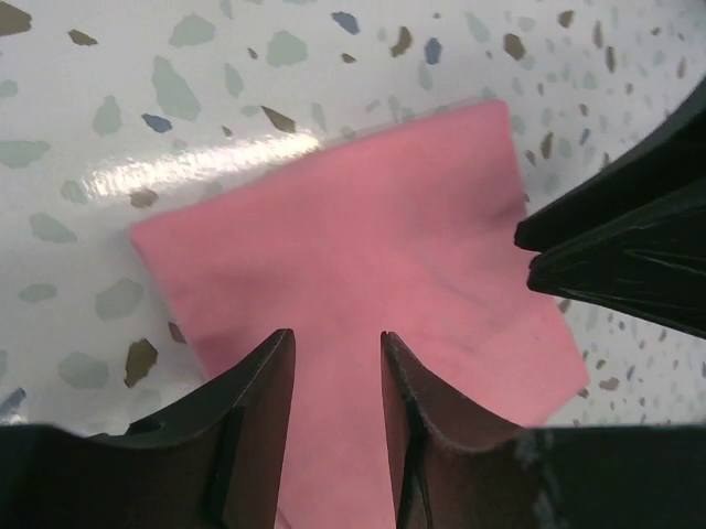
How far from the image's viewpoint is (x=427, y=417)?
76 millimetres

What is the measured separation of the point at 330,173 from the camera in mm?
205

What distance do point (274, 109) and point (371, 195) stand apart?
0.202ft

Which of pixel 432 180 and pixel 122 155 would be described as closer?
pixel 122 155

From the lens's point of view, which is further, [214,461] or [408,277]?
[408,277]

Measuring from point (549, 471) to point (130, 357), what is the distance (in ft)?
0.606

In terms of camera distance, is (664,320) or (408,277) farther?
(408,277)

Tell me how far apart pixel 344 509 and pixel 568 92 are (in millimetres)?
312

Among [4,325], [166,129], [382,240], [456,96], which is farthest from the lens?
[456,96]

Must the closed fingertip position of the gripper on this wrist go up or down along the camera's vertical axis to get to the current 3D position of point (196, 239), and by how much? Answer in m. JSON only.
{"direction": "up", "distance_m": 0.036}

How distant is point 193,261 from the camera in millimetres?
170

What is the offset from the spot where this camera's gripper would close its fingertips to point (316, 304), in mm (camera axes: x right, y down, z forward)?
(-12, -7, 51)

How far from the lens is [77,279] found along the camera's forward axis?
16.7 centimetres

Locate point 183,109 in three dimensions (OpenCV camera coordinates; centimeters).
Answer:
(-7.5, -6.7, 18.2)

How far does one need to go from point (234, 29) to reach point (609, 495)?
0.214 m

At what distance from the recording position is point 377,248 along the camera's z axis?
0.217 m

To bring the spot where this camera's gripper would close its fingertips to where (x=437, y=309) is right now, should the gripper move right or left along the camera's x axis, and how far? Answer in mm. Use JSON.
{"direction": "right", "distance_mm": 50}

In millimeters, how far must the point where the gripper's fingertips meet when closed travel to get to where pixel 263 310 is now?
53

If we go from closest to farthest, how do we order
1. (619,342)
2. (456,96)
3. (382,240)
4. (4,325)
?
(4,325), (382,240), (456,96), (619,342)

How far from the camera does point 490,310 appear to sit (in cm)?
24.8

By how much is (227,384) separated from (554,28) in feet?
1.073

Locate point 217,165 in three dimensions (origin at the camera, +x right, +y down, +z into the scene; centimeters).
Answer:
(-6.3, -4.5, 19.1)

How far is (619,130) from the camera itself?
0.348m

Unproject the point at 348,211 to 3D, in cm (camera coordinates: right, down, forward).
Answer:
(-0.6, -2.8, 20.9)

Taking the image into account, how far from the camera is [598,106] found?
13.06 inches

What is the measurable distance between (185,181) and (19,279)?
0.234 ft

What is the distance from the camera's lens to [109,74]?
16.7 centimetres
